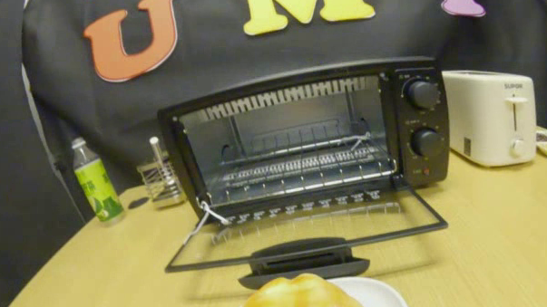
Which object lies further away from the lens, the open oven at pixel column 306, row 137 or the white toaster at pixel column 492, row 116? the open oven
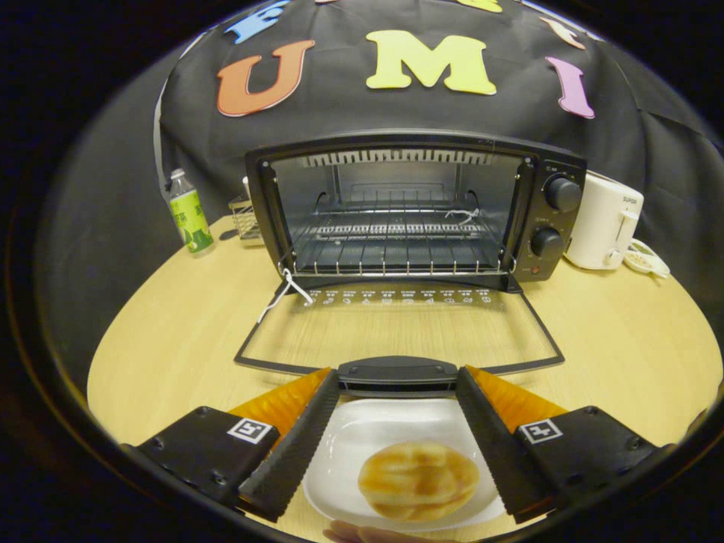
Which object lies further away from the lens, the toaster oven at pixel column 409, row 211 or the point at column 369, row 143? the toaster oven at pixel column 409, row 211
